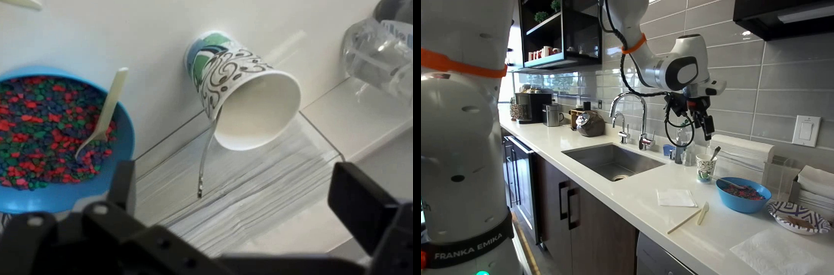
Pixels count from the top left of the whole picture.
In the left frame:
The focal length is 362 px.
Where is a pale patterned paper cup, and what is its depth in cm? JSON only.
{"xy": [230, 76], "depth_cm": 31.1}
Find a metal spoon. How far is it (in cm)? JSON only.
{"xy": [201, 177], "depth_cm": 42.9}
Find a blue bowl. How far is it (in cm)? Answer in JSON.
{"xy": [27, 202], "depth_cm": 38.8}
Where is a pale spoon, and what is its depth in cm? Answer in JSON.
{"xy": [111, 101], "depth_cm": 31.6}
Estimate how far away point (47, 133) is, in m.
0.370
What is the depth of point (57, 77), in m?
0.315
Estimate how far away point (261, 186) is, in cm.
37.3
